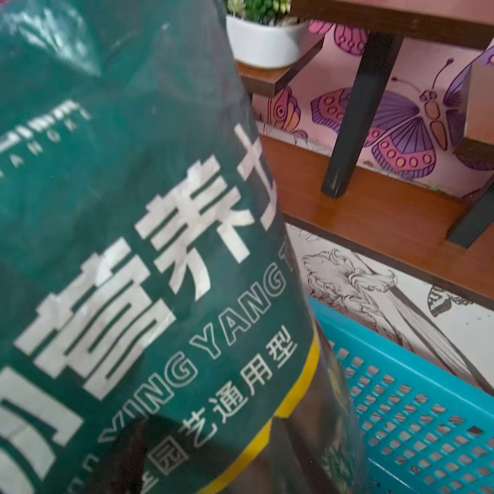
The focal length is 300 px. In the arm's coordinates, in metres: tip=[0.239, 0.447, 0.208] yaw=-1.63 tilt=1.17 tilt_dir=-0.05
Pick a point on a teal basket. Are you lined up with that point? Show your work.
Teal basket: at (473, 473)
Where the gripper would land, going straight down: (210, 438)
Gap right in the image: about 0.176 m
Gap up in the image: about 0.011 m (measured parallel to the ground, though from here the point appears below the landing spot)
Image right, in the arm's axes = (cos(yaw), sin(yaw)) = (cos(-1.63), sin(-1.63)) = (-0.059, -0.998)
Image up, in the arm's axes = (-sin(yaw), cos(yaw)) = (0.998, -0.059)
Move = gap right * image right + gap up * image up = 0.176 * (-0.059, -0.998) + 0.011 * (0.998, -0.059) = (0.001, -0.176) m
Target = tip + move = (0.239, 0.447) + (0.001, -0.176) = (0.240, 0.271) m
Length of the move = sqrt(0.001^2 + (-0.176)^2) = 0.176 m
Lined up (within 0.02 m)? 0.176 >= 0.02, so no
